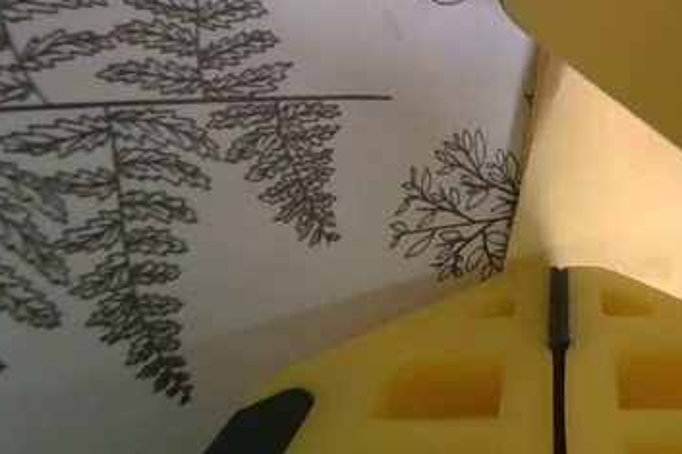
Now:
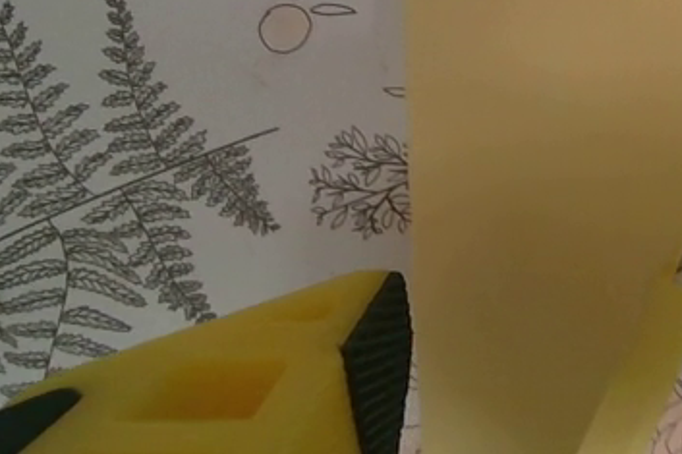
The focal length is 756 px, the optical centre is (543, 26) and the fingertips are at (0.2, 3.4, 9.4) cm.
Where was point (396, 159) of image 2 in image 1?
[509, 186]
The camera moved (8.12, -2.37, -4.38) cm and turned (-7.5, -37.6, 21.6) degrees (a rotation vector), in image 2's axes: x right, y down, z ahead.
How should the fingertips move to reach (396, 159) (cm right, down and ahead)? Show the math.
Match in image 1: (509, 186)
Lens distortion: small
Without the rotation = (509, 186) rotated by (7.5, 37.6, -21.6) degrees = (1117, 1)
Shift in x = 1117 - 396 = 721 px
Pixels from centre = 1117 - 543 = 574 px
Depth = (focal length · move right - pixels from centre · move ahead) / shift = (756 · 8.12 - 574 · (-4.38)) / 721 = (6138.72 - (-2514.12)) / 721 = 8652.84 / 721 = 12.0 cm
Right of the camera = (x - centre x) · depth / focal length = (396 - 543) · 12.0 / 756 = -2.3 cm
Down from the camera = (y - centre y) · depth / focal length = (159 - 26) · 12.0 / 756 = 2.1 cm
From the fingertips = (right, down, depth) - fingertips = (-2.3, 2.1, 12.0) - (0.2, 3.4, 9.4) = (-2.5, -1.3, 2.6) cm
Between the fingers? no
